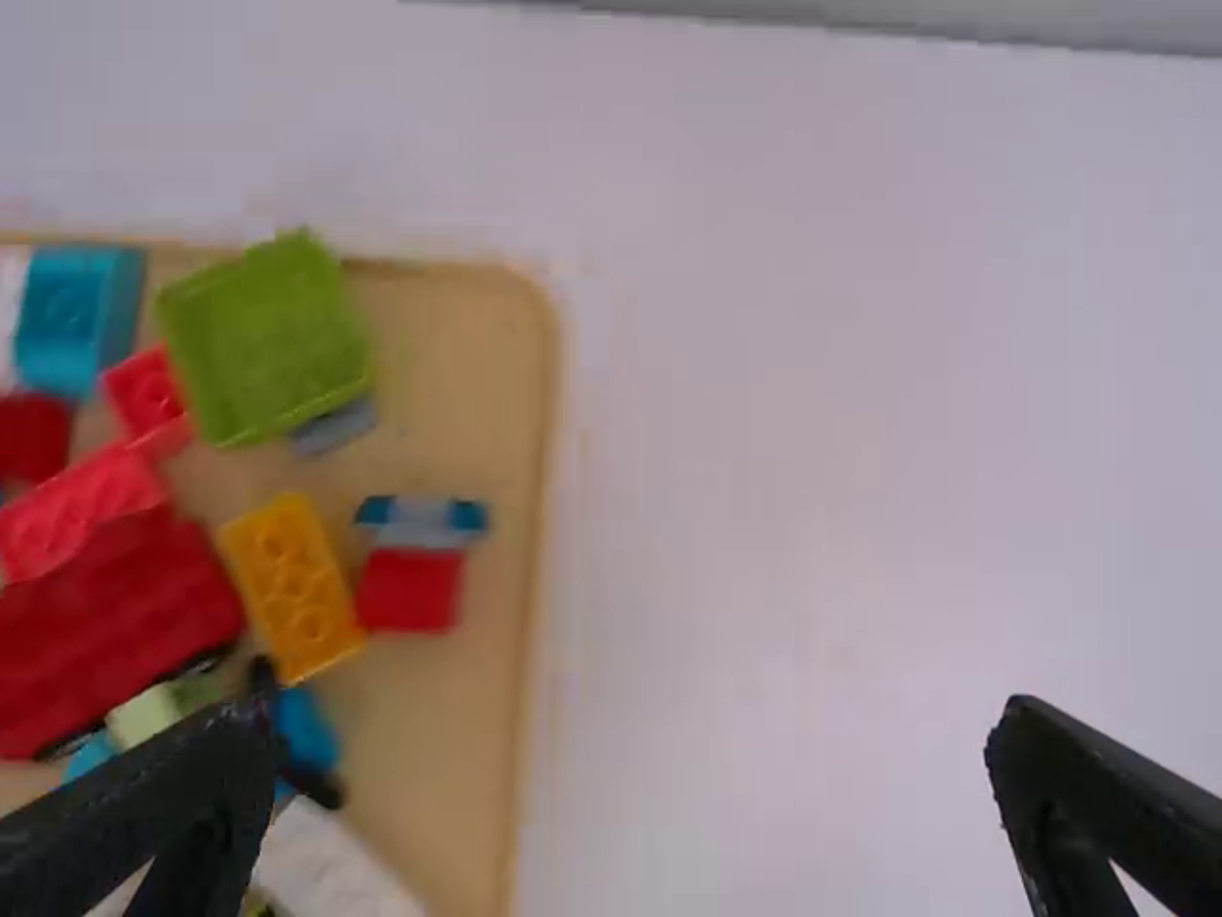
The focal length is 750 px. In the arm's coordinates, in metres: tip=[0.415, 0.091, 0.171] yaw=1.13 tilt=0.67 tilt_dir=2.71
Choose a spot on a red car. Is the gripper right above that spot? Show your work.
Red car: at (115, 633)
Where the gripper would land: (634, 665)
Gap right in the image ≈ -0.184 m
Gap up in the image ≈ 0.012 m
Image right, in the arm's axes = (cos(yaw), sin(yaw)) = (cos(1.13), sin(1.13)) = (0.427, 0.904)
Image up, in the arm's axes = (-sin(yaw), cos(yaw)) = (-0.904, 0.427)
Move = gap right × image right + gap up × image up = -0.184 × (0.427, 0.904) + 0.012 × (-0.904, 0.427) = (-0.089, -0.161) m
Target = tip + move = (0.415, 0.091) + (-0.089, -0.161) = (0.326, -0.070) m
Length of the move = √((-0.089)² + (-0.161)²) = 0.184 m
Lined up (within 0.02 m)? 0.184 ≥ 0.02, so no
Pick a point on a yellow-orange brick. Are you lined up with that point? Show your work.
Yellow-orange brick: at (296, 583)
Where the gripper would land: (634, 665)
Gap right in the image ≈ -0.124 m
Gap up in the image ≈ 0.030 m
Image right, in the arm's axes = (cos(yaw), sin(yaw)) = (cos(1.13), sin(1.13)) = (0.427, 0.904)
Image up, in the arm's axes = (-sin(yaw), cos(yaw)) = (-0.904, 0.427)
Move = gap right × image right + gap up × image up = -0.124 × (0.427, 0.904) + 0.030 × (-0.904, 0.427) = (-0.080, -0.099) m
Target = tip + move = (0.415, 0.091) + (-0.080, -0.099) = (0.335, -0.008) m
Length of the move = √((-0.080)² + (-0.099)²) = 0.127 m
Lined up (within 0.02 m)? 0.127 ≥ 0.02, so no
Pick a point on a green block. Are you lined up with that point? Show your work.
Green block: at (270, 342)
Where the gripper would land: (634, 665)
Gap right in the image ≈ -0.140 m
Gap up in the image ≈ 0.121 m
Image right, in the arm's axes = (cos(yaw), sin(yaw)) = (cos(1.13), sin(1.13)) = (0.427, 0.904)
Image up, in the arm's axes = (-sin(yaw), cos(yaw)) = (-0.904, 0.427)
Move = gap right × image right + gap up × image up = -0.140 × (0.427, 0.904) + 0.121 × (-0.904, 0.427) = (-0.169, -0.075) m
Target = tip + move = (0.415, 0.091) + (-0.169, -0.075) = (0.246, 0.016) m
Length of the move = √((-0.169)² + (-0.075)²) = 0.185 m
Lined up (within 0.02 m)? 0.185 ≥ 0.02, so no
